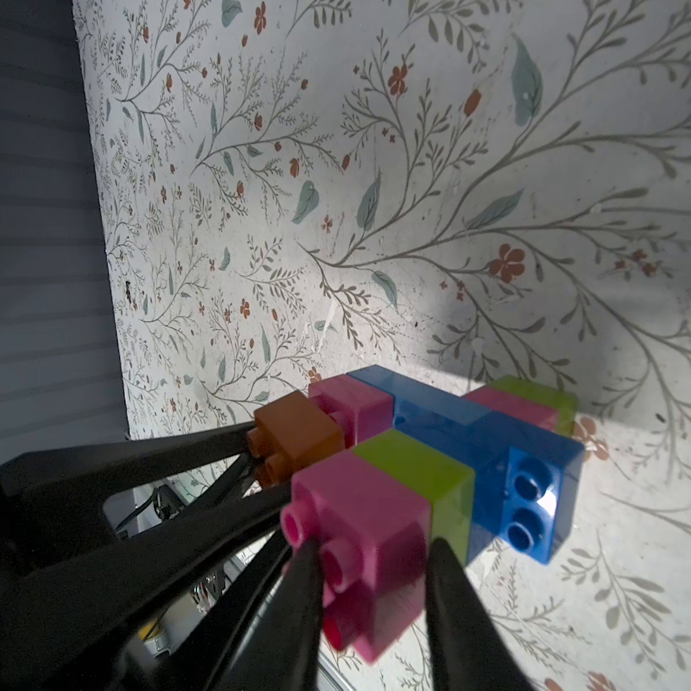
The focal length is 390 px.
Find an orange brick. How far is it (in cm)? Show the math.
Position in the image: (295, 437)
Edges: (253, 455), (326, 414)
Size in pixels = √((326 − 253)² + (455 − 414)²) = 84 px
Actual size ≈ 2.8 cm
Distance = focal length × actual size / size in pixels = 390 × 2.8 / 84 = 13.0 cm
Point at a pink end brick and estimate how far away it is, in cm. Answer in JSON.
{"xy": [368, 519], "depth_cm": 8.6}
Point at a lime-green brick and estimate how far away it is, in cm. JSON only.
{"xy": [540, 394], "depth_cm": 15.9}
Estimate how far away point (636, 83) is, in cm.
13.2
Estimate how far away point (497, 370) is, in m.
0.183
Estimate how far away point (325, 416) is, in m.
0.141
